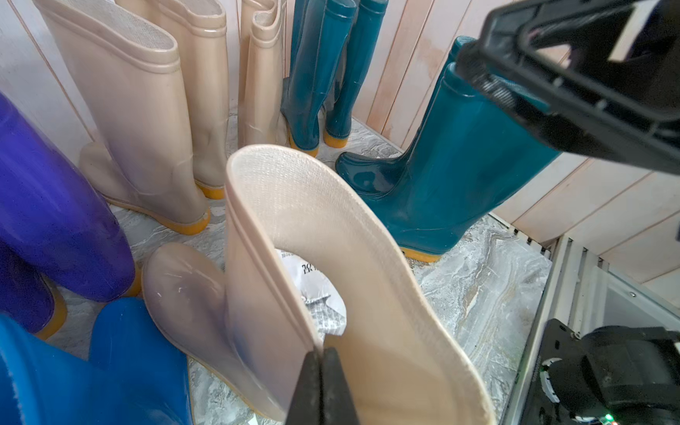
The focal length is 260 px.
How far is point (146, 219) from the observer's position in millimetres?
382

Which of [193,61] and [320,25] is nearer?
[193,61]

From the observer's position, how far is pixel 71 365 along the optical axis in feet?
0.327

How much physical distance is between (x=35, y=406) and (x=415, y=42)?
2.259 feet

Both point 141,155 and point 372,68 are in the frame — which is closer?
point 141,155

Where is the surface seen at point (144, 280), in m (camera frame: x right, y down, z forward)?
(-0.206, 0.067, 0.260)

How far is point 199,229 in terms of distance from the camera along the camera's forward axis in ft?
1.262

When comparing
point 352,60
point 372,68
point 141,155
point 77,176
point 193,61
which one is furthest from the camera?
point 372,68

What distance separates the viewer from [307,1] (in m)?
0.390

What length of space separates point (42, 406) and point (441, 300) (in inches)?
17.23

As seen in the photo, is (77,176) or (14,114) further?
(77,176)

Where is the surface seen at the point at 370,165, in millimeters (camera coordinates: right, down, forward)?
(54, -82, 491)

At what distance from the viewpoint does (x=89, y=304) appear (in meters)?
0.306

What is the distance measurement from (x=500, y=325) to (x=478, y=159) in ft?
0.844

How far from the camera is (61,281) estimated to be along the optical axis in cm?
25.6

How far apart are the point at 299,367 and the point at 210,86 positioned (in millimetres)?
282

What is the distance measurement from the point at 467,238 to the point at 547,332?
173 mm

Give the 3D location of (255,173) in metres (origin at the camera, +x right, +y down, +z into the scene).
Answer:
(-0.046, -0.020, 0.139)

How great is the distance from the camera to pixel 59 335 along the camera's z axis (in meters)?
0.281

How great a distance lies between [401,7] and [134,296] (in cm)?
67.7

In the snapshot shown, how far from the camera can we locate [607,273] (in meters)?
0.539

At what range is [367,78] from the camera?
681 millimetres

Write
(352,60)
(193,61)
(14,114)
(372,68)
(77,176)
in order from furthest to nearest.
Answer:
(372,68) > (352,60) > (193,61) > (77,176) > (14,114)
